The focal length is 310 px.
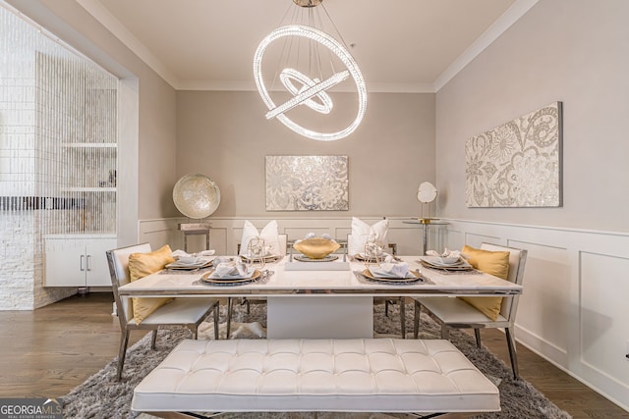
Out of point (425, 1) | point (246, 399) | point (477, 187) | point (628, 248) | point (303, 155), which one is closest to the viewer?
point (246, 399)

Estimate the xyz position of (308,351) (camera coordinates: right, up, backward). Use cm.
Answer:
(-3, -69, -148)

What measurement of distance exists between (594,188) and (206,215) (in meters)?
3.75

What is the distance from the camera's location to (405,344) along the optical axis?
1.56 m

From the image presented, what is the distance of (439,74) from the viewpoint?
405 cm

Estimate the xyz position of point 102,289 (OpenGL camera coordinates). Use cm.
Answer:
(-280, -106, -404)

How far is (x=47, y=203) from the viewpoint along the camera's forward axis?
9.53 feet

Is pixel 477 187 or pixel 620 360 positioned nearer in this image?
pixel 620 360

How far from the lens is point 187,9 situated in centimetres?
270

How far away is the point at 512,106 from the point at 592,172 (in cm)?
101

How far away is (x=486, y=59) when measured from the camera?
3152 mm

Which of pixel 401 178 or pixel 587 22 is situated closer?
pixel 587 22

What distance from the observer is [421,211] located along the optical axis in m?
4.40

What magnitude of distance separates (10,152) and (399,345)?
13.2 ft

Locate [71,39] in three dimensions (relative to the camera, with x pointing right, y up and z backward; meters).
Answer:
(-2.02, 1.42, -2.55)

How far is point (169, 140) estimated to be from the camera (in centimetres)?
416

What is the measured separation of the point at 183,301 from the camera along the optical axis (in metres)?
2.25

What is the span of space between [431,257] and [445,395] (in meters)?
1.09

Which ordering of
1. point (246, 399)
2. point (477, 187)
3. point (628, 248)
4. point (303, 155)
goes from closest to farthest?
point (246, 399) → point (628, 248) → point (477, 187) → point (303, 155)

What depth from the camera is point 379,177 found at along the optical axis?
4.42 metres

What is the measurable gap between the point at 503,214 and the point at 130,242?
3816mm

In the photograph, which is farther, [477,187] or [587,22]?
[477,187]

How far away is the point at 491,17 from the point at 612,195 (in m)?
1.95
